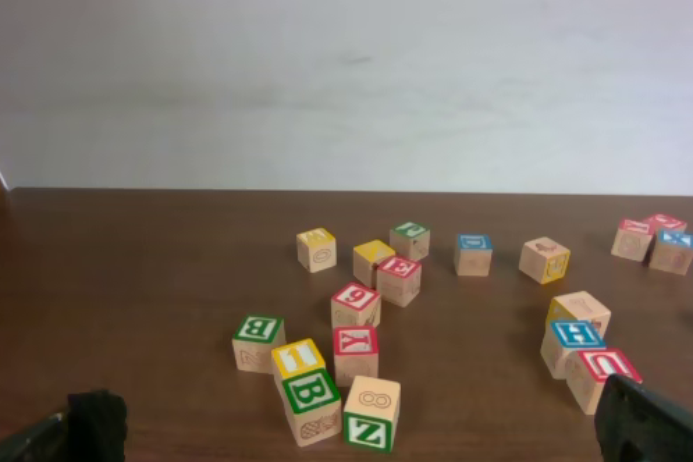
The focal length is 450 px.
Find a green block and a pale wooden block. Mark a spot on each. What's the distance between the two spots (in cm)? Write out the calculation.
Green block: pixel (366, 430), depth ~ 26.9 cm
Pale wooden block: pixel (372, 401), depth ~ 27.2 cm
Difference across the image ~ 1.7 cm
Depth difference = 27.2 - 26.9 = 0.3 cm
Straight-line distance = sqrt(difference across the image**2 + depth difference**2) = sqrt(1.7**2 + 0.3**2) = 1.7 cm
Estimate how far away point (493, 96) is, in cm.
55.0
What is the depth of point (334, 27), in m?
0.525
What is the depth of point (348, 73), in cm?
54.9
